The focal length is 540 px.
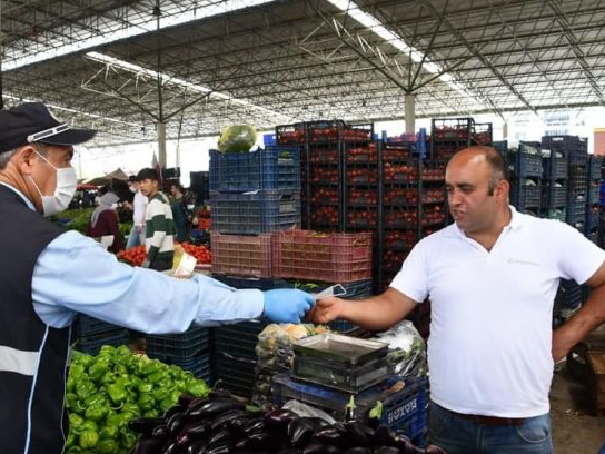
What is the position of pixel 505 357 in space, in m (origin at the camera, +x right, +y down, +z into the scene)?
(0.79, 0.51, 2.18)

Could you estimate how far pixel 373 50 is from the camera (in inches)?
772

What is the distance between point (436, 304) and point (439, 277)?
118 mm

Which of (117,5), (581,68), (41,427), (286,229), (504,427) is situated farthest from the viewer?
(581,68)

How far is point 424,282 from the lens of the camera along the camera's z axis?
244 cm

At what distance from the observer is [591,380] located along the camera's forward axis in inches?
208

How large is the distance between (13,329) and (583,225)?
958 centimetres

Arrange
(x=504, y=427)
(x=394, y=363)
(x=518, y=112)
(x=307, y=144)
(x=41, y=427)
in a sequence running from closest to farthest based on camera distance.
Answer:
(x=41, y=427) < (x=504, y=427) < (x=394, y=363) < (x=307, y=144) < (x=518, y=112)

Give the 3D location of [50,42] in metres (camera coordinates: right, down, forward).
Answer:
(-9.39, -6.87, 19.57)

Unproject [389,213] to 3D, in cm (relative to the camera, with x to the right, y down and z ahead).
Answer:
(100, -16, 632)

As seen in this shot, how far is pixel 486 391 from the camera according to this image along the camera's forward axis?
2200 millimetres

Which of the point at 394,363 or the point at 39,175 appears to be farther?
the point at 394,363

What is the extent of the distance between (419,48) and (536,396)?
19234 mm

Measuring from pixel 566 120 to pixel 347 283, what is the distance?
1348 inches

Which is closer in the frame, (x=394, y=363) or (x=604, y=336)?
(x=394, y=363)

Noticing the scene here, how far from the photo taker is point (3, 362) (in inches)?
55.4

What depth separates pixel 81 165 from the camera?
4755 cm

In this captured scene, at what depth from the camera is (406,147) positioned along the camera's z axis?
21.3ft

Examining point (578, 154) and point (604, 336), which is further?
point (578, 154)

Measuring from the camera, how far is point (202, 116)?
35641 millimetres

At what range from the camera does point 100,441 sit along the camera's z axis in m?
2.60

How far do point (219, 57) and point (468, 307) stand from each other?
67.3ft

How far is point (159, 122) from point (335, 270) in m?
21.5
